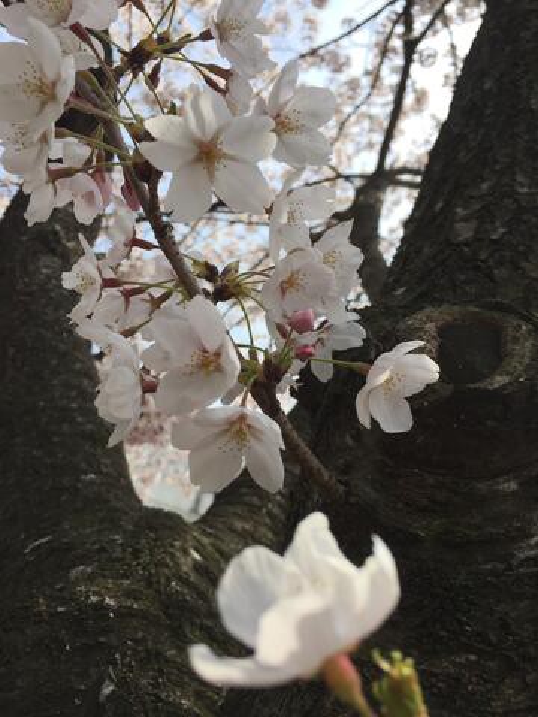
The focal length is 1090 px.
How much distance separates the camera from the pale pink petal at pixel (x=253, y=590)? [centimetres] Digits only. 17
